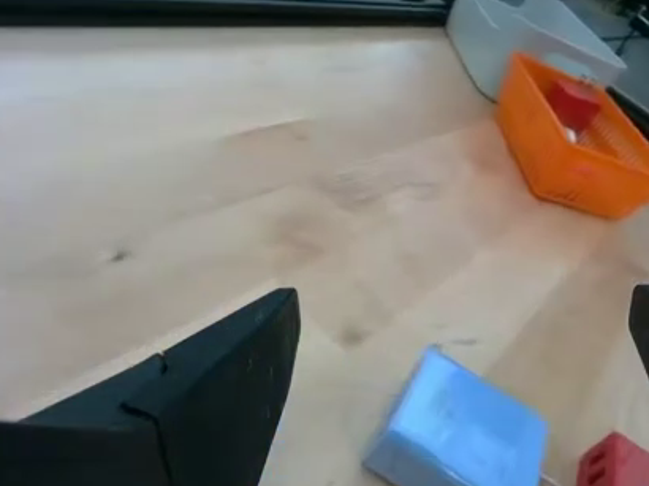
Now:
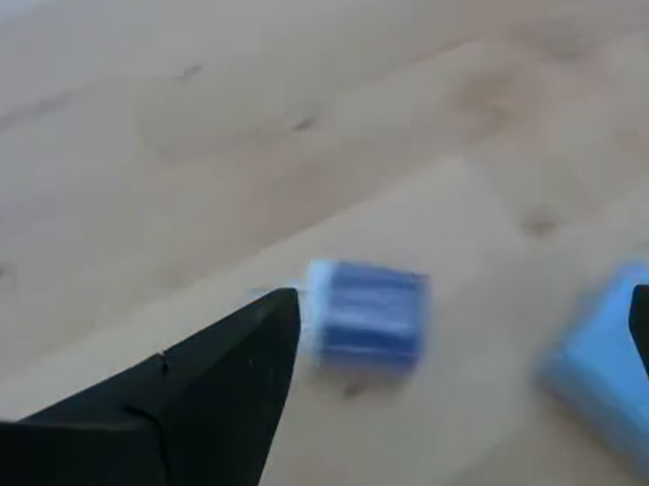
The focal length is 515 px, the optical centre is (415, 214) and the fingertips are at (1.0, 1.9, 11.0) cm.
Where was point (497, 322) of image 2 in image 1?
[326, 421]
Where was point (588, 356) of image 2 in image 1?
[409, 424]
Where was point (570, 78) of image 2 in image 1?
[360, 221]
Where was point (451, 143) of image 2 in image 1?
[267, 272]
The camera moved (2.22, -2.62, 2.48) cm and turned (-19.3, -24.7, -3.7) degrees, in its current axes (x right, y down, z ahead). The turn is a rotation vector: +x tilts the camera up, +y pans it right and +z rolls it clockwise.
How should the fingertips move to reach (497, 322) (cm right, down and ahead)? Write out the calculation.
In image 1: (326, 421)
Lens distortion: small
Without the rotation = (326, 421) rotated by (19.3, 24.7, 3.7) degrees = (545, 238)
Shift in y = 238 − 322 = -84 px
Pixels from centre = 238 − 214 = 24 px
Depth = (focal length × move down − pixels from centre × move ahead) ÷ shift = (515 × (-2.62) − 24 × 2.48) ÷ (-84) = (-1349.3 − 59.52) ÷ (-84) = -1408.82 ÷ (-84) = 16.8 cm
Right of the camera = (x − centre x) × depth ÷ focal length = (497 − 415) × 16.8 ÷ 515 = 2.7 cm
Down from the camera = (y − centre y) × depth ÷ focal length = (322 − 214) × 16.8 ÷ 515 = 3.5 cm
From the fingertips = (right, down, depth) − fingertips = (2.7, 3.5, 16.8) − (1.0, 1.9, 11.0) = (1.7, 1.6, 5.8) cm
Between the fingers? no
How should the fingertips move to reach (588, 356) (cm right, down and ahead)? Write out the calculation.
In image 1: (409, 424)
Lens distortion: small
Without the rotation = (409, 424) rotated by (19.3, 24.7, 3.7) degrees = (629, 254)
Shift in y = 254 − 356 = -102 px
Pixels from centre = 254 − 214 = 40 px
Depth = (focal length × move down − pixels from centre × move ahead) ÷ shift = (515 × (-2.62) − 40 × 2.48) ÷ (-102) = (-1349.3 − 99.2) ÷ (-102) = -1448.5 ÷ (-102) = 14.2 cm
Right of the camera = (x − centre x) × depth ÷ focal length = (588 − 415) × 14.2 ÷ 515 = 4.8 cm
Down from the camera = (y − centre y) × depth ÷ focal length = (356 − 214) × 14.2 ÷ 515 = 3.9 cm
From the fingertips = (right, down, depth) − fingertips = (4.8, 3.9, 14.2) − (1.0, 1.9, 11.0) = (3.8, 2.0, 3.2) cm
Between the fingers? no
